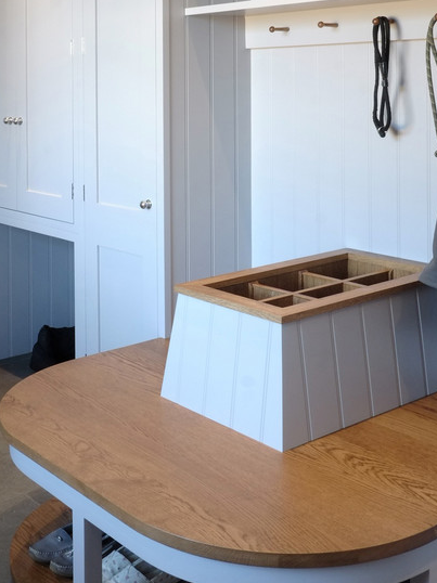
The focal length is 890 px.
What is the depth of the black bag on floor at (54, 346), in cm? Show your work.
Edges: (46, 325), (45, 368)
True span across the view ≈ 19.4 cm
Span in the image = √((46 - 45)² + (368 - 325)²) = 43 px
Distance = focal length · true span / span in the image = 890 · 19.4 / 43 = 401.5 cm
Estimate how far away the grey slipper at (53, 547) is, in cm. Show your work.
Edges: (30, 556), (72, 528)
True span across the view ≈ 12.9 cm
Span in the image = √((72 - 30)² + (556 - 528)²) = 50 px
Distance = focal length · true span / span in the image = 890 · 12.9 / 50 = 229.6 cm
